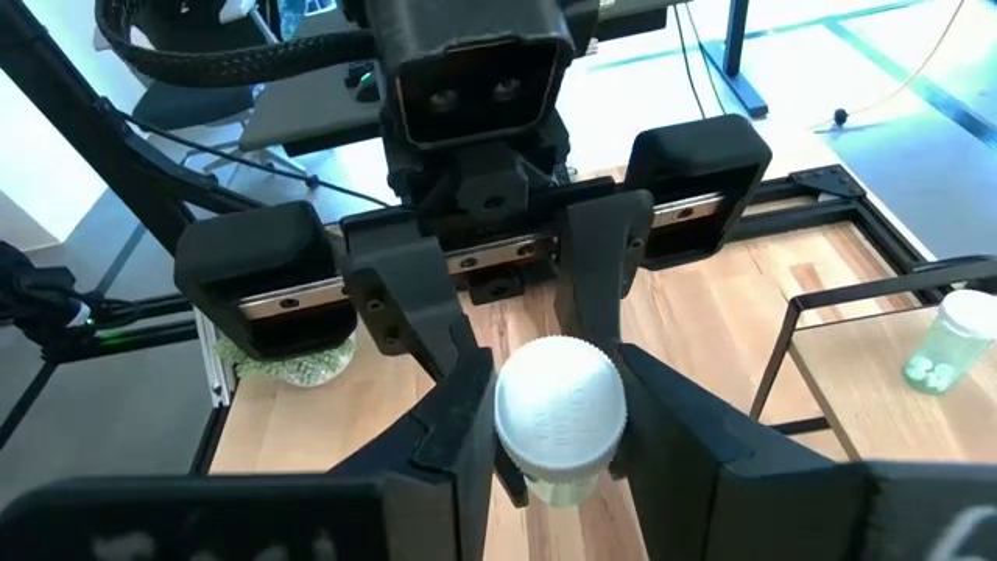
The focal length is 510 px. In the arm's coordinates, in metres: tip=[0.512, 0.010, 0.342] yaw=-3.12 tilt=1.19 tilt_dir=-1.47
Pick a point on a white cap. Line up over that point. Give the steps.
White cap: pixel (556, 409)
Spot straight below the gripper: (557, 366)
Gap right in the image ≈ 0.000 m
Gap up in the image ≈ -0.014 m
Image right, in the arm's axes = (cos(yaw), sin(yaw)) = (cos(-3.12), sin(-3.12)) = (-1.000, -0.022)
Image up, in the arm's axes = (-sin(yaw), cos(yaw)) = (0.022, -1.000)
Move = gap right · image right + gap up · image up = 0.000 · (-1.000, -0.022) + (-0.014) · (0.022, -1.000) = (0.000, 0.014) m
New position = tip + move = (0.512, 0.010) + (0.000, 0.014) = (0.512, 0.024) m
Distance to move = √(0.000² + 0.014²) = 0.014 m
Lined up before the move (within 0.02 m)? 0.014 < 0.02, so yes
